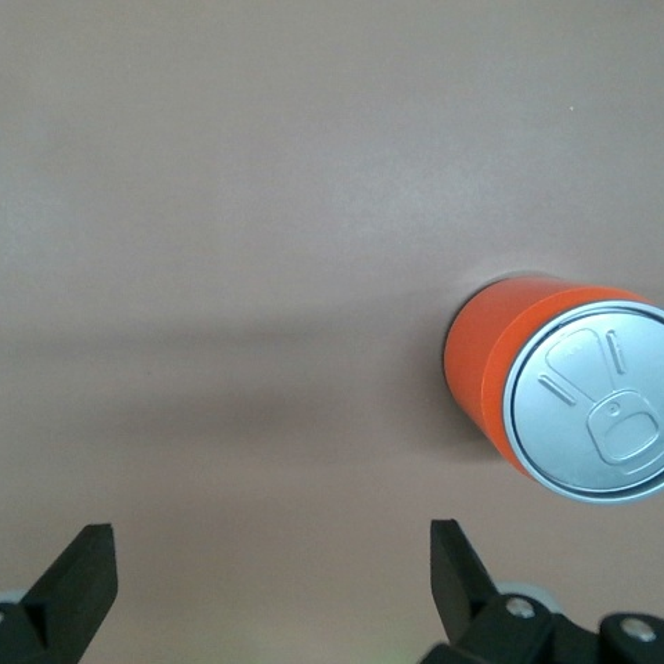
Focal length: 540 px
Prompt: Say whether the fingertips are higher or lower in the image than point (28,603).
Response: higher

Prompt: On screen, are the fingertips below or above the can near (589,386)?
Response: below

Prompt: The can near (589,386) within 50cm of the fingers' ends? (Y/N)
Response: Y

